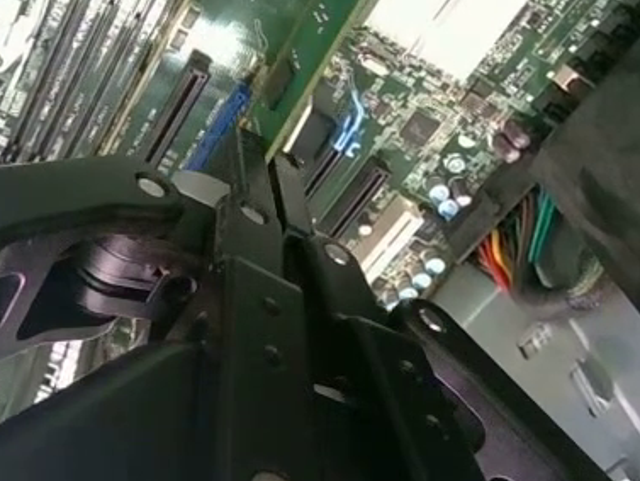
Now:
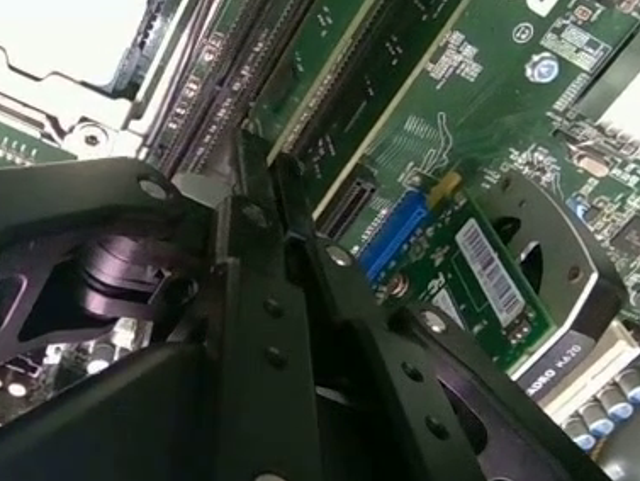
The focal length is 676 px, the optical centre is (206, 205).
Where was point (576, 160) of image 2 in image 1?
[363, 62]
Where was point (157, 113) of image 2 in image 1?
[39, 11]
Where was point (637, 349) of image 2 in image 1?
[420, 220]
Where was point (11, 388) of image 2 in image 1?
out of view
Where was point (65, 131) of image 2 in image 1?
out of view
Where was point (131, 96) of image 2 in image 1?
out of view
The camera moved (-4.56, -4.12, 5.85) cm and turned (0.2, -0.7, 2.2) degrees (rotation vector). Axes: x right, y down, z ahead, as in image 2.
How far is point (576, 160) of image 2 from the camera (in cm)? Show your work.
Same point in image 1: (363, 62)
Lens distortion: small
Corrected for the turn = (363, 62) rotated by (-0.2, 0.7, -2.2) degrees = (366, 58)
Parallax in x = 366 - 576 = -210 px
Pixels from centre = 366 - 206 = 160 px
Depth = (focal length * move right - pixels from centre * move ahead) / parallax = (676 * (-4.56) - 160 * 5.85) / (-210) = (-3082.56 - 936) / (-210) = -4018.56 / (-210) = 19.1 cm
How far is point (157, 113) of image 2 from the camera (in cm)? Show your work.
Same point in image 1: (39, 11)
Lens distortion: small
Corrected for the turn = (39, 11) rotated by (-0.2, 0.7, -2.2) degrees = (41, 20)
Parallax in x = 41 - 157 = -116 px
Pixels from centre = 41 - 206 = -165 px
Depth = (focal length * move right - pixels from centre * move ahead) / parallax = (676 * (-4.56) - (-165) * 5.85) / (-116) = (-3082.56 - (-965.25)) / (-116) = -2117.31 / (-116) = 18.3 cm
